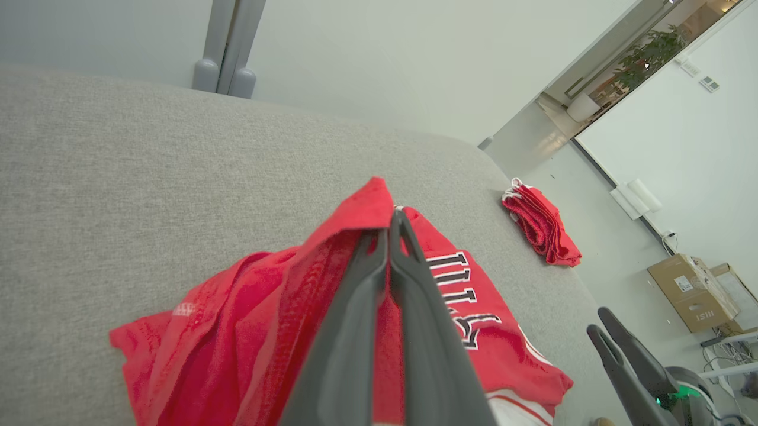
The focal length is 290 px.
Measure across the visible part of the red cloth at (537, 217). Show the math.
Actual span ≈ 19.3 cm
Edges: (512, 181), (572, 266)
Span in pixels = √((572 − 512)² + (266 − 181)²) = 104 px
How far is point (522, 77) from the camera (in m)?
0.945
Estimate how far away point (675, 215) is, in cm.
273.2
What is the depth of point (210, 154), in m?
0.253
